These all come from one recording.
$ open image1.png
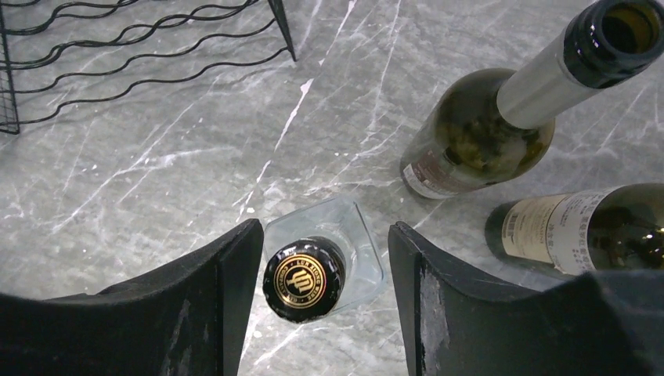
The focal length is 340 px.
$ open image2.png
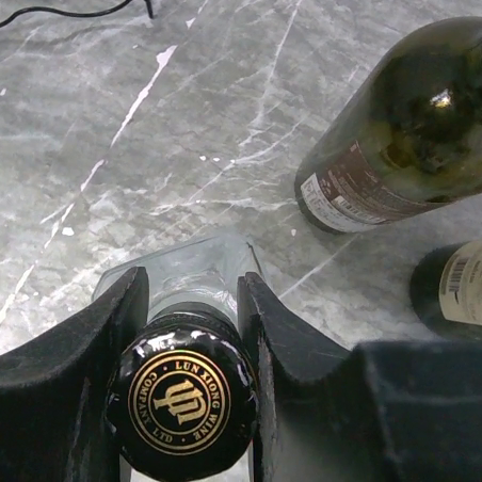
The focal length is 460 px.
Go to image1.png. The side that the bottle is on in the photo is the right.
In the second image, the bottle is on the right.
